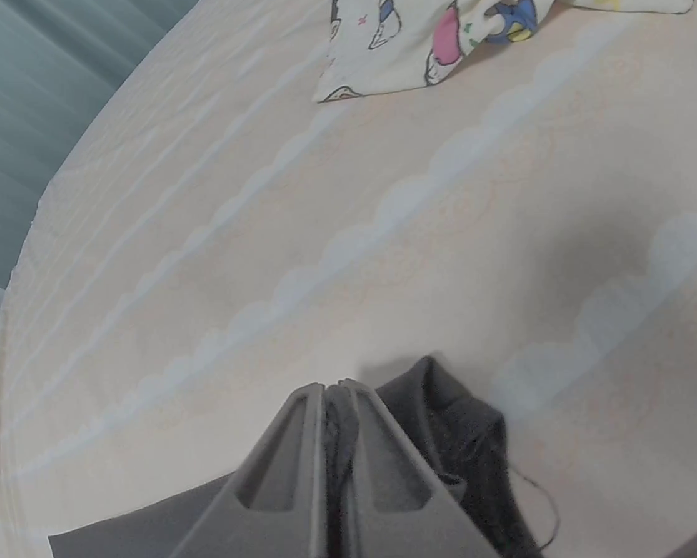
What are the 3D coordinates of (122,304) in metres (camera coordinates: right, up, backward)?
(-0.172, -0.026, -0.218)

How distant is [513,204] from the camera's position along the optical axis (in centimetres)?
10.1

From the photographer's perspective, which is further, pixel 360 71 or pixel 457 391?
pixel 360 71

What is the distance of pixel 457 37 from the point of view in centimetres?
11.4

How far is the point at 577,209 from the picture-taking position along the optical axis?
3.53 inches

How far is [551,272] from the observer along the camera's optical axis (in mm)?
90

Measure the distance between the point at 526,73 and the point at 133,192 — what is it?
0.348m

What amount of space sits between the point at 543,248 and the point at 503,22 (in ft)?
0.332

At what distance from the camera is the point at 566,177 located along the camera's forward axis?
3.68 inches

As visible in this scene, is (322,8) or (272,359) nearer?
(272,359)

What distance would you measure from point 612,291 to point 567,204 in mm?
31

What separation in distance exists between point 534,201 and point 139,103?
62.9cm

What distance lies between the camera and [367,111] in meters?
0.149

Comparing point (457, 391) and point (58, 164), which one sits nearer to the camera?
point (457, 391)

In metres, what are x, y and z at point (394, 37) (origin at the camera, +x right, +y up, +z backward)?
(0.026, 0.122, -0.138)

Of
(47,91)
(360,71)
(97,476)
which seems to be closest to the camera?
(360,71)

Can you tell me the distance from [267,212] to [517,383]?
0.134 m

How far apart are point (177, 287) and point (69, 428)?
18.5 cm

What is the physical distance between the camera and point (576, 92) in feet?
0.318

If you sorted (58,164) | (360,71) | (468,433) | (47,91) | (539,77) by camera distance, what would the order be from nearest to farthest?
(468,433), (539,77), (360,71), (47,91), (58,164)

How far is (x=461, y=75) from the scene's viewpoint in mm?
126

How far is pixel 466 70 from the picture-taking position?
125 mm

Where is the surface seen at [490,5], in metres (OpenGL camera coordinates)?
(0.064, 0.113, -0.103)
